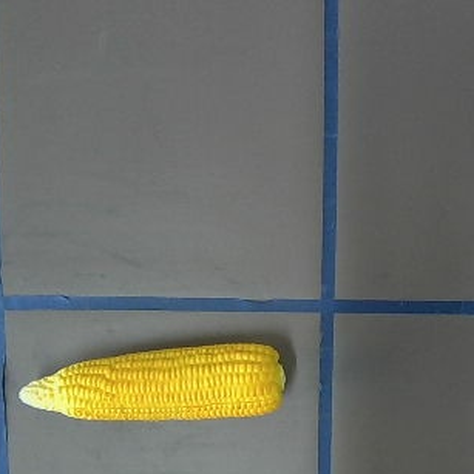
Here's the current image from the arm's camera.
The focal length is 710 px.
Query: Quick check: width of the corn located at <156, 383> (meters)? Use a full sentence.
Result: A grasp on the corn located at <156, 383> requires a jaw opening of about 0.048 meters.
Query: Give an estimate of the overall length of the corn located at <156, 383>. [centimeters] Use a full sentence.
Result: Measured end to end, the corn located at <156, 383> is approximately 18.7 centimeters.
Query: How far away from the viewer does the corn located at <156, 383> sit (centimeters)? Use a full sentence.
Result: Relative to the camera, the corn located at <156, 383> sits at a depth of 48.0 centimeters.
